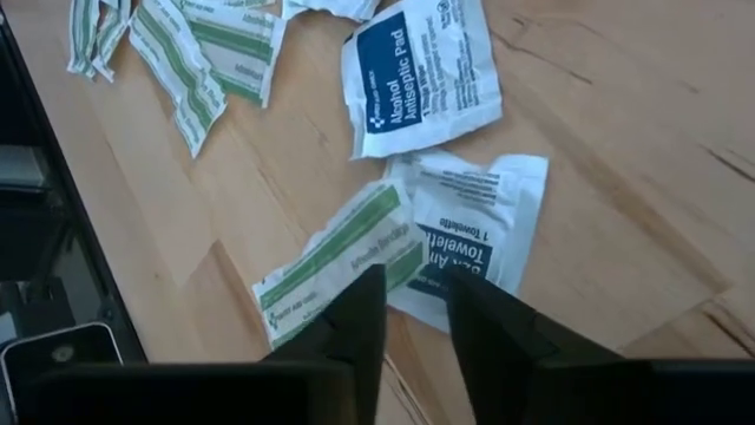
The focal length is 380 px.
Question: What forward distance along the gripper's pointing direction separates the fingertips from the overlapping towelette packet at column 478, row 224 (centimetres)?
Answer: 0.6 cm.

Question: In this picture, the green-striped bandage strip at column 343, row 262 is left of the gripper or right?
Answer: Left.

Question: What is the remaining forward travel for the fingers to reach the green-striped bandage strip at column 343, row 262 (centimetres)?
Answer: 2.7 cm.

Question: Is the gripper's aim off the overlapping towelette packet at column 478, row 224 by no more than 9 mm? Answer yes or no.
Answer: No.

